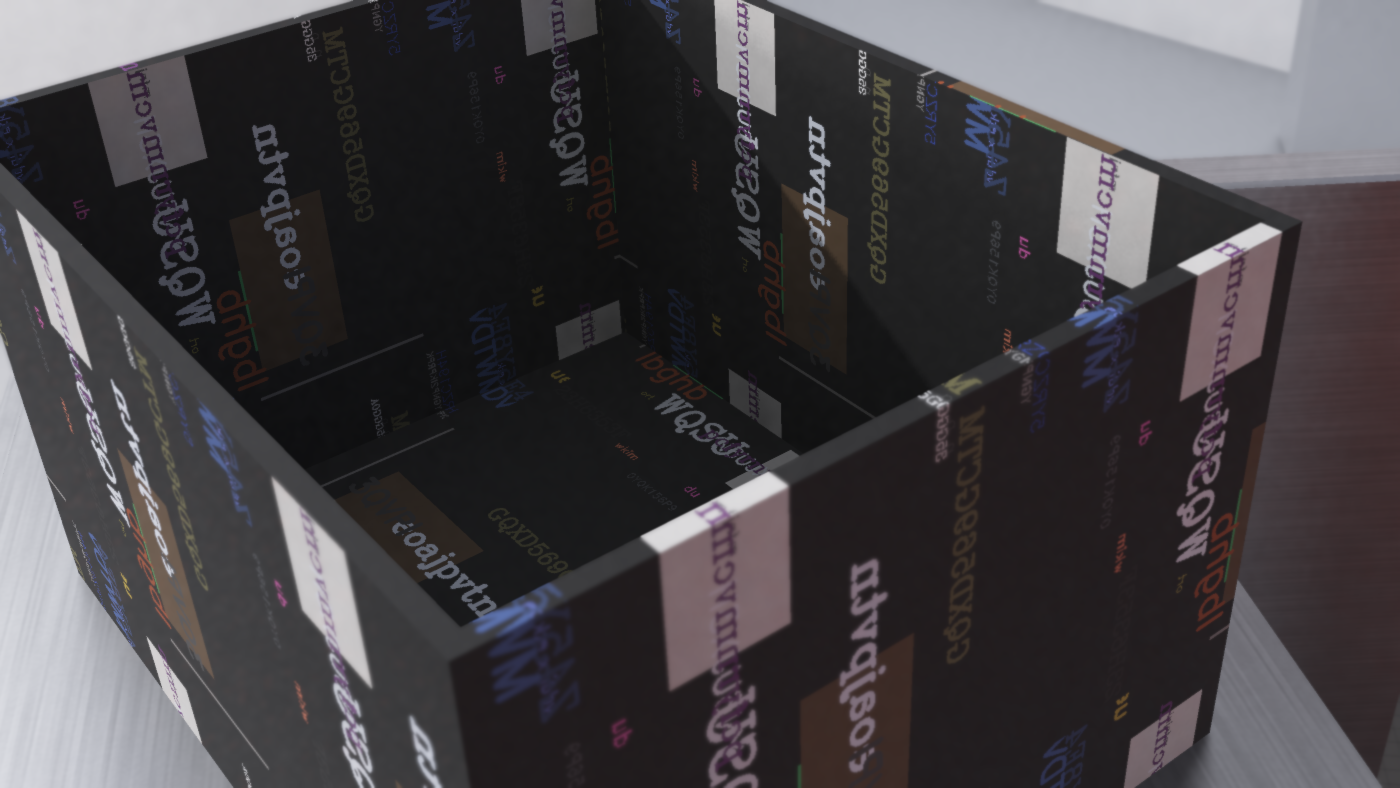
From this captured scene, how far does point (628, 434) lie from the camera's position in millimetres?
270

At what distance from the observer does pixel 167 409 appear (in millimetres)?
165

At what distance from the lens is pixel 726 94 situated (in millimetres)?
244

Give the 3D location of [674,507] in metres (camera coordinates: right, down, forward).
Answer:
(-0.004, 0.017, 0.253)

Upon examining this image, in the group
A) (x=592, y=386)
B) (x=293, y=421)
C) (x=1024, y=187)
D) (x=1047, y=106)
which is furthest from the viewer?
(x=1047, y=106)

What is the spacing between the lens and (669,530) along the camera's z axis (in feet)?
0.441

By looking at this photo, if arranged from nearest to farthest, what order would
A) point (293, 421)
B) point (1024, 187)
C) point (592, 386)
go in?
point (1024, 187) → point (293, 421) → point (592, 386)

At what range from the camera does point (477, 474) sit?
0.861ft

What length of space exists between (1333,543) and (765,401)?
0.630 feet

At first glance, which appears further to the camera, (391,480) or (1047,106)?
(1047,106)

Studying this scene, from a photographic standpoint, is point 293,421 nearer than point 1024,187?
No

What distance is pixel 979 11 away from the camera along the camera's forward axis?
147.76 inches

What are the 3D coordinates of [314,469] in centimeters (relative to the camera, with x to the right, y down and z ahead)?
(-6.2, 1.2, 26.6)

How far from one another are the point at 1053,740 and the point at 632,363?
4.75 inches

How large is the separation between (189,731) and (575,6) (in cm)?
12.2

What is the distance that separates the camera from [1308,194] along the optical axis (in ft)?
1.121

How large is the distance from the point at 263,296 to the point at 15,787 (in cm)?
7.7

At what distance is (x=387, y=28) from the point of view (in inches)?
9.49

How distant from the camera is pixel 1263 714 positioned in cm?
21.7

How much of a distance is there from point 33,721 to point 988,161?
5.79 inches

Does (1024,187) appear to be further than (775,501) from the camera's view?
Yes

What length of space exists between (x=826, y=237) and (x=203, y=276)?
9.0 cm

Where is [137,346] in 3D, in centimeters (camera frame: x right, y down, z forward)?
(-5.6, -0.5, 16.5)
